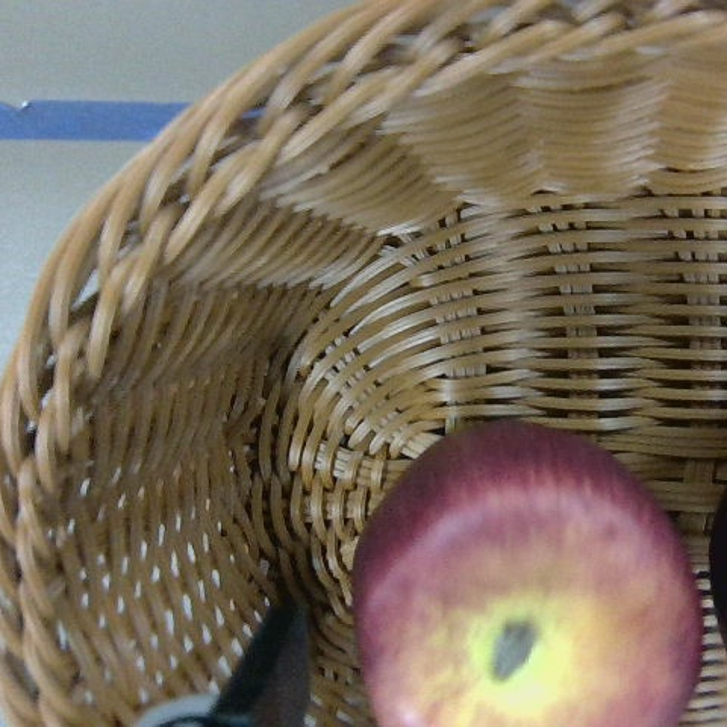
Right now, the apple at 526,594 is 0.037 m from the gripper tips.
